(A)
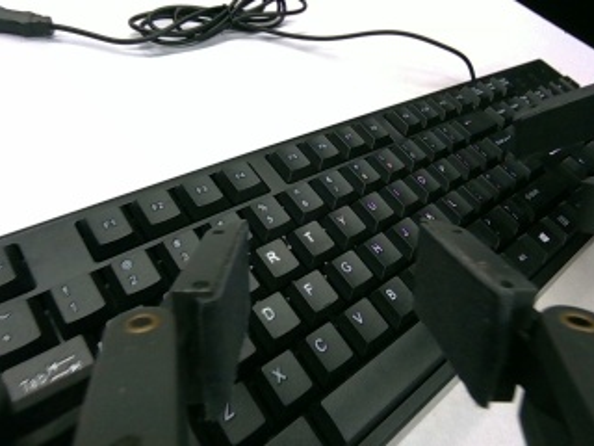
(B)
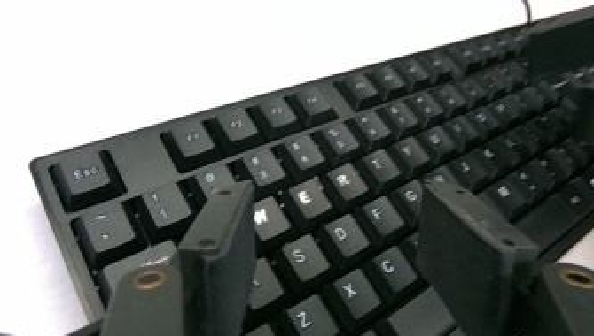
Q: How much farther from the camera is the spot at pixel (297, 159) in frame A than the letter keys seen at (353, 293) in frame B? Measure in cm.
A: 6.0 cm
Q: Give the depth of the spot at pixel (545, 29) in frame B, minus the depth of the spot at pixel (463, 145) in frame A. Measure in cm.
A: -7.5 cm
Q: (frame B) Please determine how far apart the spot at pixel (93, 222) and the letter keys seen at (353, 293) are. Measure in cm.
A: roughly 8.8 cm
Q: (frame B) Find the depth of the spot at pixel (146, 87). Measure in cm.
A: roughly 18.4 cm
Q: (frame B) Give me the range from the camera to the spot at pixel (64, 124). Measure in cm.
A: roughly 16.3 cm
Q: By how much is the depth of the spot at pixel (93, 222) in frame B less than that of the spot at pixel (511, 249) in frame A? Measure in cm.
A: 7.1 cm
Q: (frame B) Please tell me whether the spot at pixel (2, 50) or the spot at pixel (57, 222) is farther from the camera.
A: the spot at pixel (2, 50)
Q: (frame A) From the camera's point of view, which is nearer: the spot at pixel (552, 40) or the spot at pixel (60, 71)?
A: the spot at pixel (60, 71)
